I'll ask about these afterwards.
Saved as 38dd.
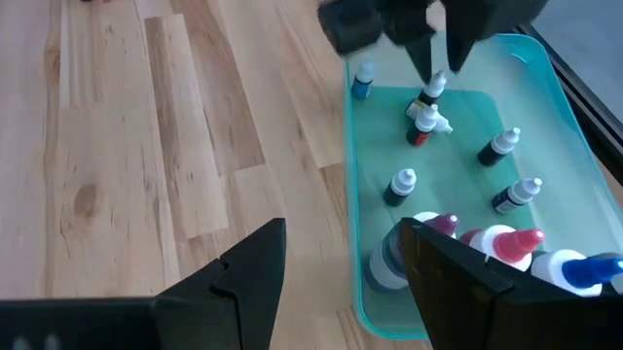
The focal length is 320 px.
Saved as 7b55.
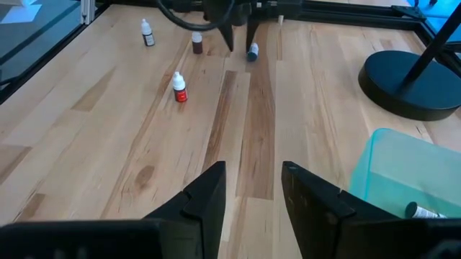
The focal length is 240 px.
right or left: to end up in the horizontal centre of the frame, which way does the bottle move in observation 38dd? left
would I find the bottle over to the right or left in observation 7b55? left
